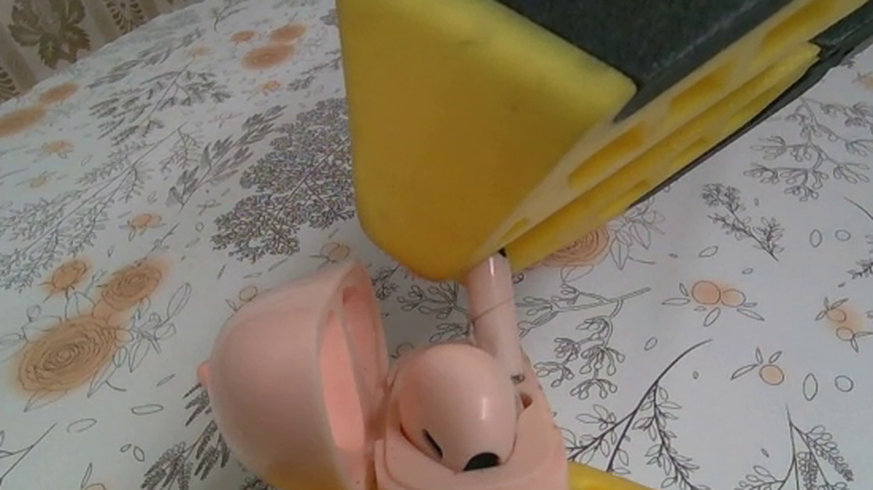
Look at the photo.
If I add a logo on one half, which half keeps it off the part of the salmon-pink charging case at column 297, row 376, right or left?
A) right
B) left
A
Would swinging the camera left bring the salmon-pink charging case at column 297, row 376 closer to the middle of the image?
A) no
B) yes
B
